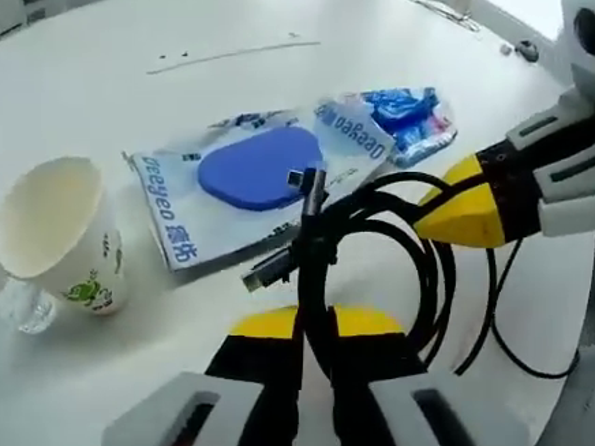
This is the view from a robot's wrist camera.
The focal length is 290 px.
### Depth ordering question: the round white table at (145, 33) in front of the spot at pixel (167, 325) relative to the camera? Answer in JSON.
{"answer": false}

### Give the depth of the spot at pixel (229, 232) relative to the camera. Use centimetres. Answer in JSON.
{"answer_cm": 19.3}

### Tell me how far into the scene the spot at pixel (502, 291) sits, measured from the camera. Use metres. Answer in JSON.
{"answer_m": 0.207}

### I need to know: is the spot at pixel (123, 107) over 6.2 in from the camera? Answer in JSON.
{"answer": true}

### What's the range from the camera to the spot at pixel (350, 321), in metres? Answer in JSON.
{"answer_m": 0.095}

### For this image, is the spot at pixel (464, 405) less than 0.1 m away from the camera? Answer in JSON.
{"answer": true}

